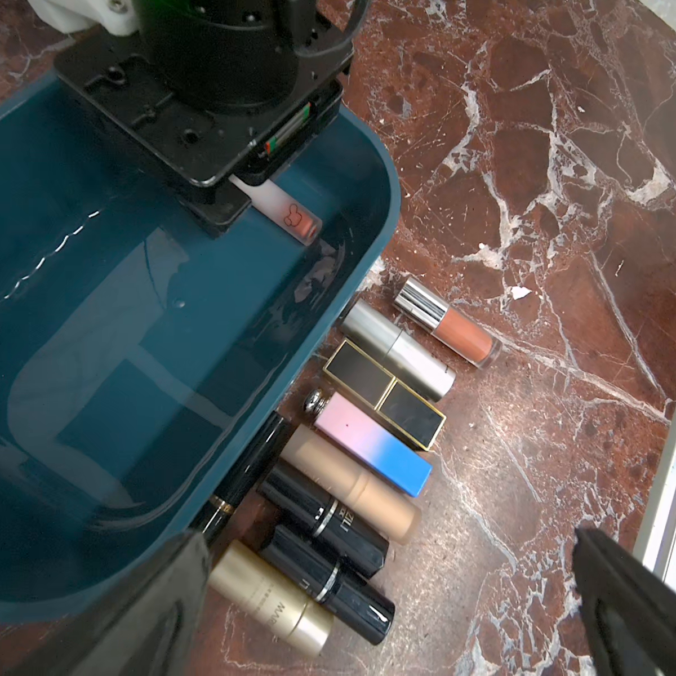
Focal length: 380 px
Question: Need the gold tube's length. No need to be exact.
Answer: 6 cm

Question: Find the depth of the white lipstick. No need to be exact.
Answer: 24 cm

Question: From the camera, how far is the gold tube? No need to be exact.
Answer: 18 cm

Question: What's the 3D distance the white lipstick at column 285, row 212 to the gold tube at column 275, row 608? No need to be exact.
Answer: 21 cm

